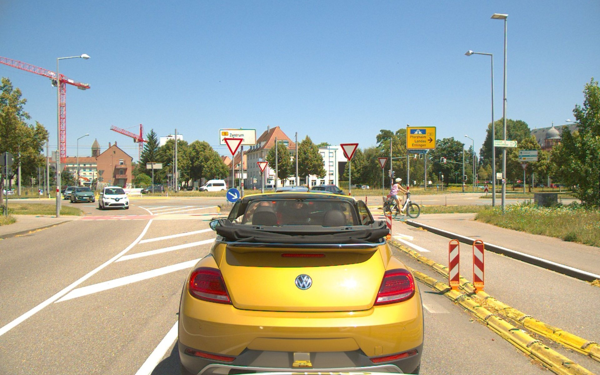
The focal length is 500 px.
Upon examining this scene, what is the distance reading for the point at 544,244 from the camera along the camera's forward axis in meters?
12.4

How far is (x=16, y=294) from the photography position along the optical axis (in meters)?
7.40

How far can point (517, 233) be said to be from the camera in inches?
597

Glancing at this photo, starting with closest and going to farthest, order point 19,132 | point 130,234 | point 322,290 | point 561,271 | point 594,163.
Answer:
point 322,290, point 561,271, point 130,234, point 594,163, point 19,132

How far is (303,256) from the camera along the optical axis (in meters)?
3.53

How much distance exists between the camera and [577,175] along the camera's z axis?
941 inches

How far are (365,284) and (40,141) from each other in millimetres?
37164

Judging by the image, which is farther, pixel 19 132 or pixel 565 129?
pixel 19 132

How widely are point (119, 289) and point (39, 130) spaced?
32022mm

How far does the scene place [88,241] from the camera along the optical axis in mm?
15018

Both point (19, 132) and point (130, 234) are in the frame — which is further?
point (19, 132)

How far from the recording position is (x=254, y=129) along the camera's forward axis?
2550cm

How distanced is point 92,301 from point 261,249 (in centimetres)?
445

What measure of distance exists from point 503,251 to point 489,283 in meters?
4.40

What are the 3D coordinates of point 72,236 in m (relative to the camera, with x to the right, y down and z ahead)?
(-7.72, 1.64, 16.77)

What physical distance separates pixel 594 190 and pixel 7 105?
122ft

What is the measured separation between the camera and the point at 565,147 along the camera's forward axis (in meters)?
24.5

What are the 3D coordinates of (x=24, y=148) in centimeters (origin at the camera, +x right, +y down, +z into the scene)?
(-1973, -241, 3547)

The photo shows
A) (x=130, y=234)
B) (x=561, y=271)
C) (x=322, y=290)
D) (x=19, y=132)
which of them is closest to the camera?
(x=322, y=290)

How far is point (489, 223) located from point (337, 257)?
16.3 metres

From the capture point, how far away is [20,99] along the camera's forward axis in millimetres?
36559

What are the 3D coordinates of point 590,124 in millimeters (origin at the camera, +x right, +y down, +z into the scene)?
(13439, -2699, 23771)
